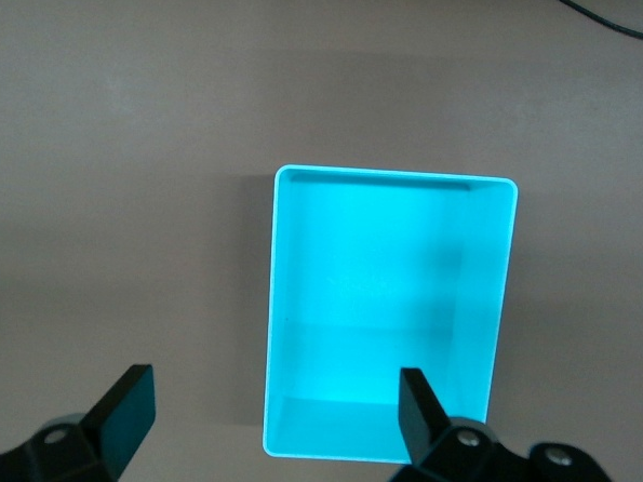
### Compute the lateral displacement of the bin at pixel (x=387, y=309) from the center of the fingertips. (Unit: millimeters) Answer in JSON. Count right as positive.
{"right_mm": 115}

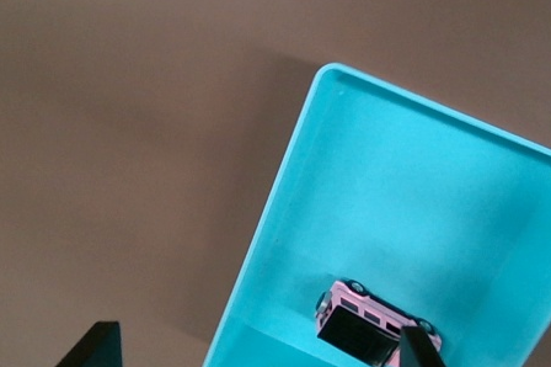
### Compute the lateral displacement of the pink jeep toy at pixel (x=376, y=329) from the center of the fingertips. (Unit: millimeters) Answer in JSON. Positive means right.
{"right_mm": 90}

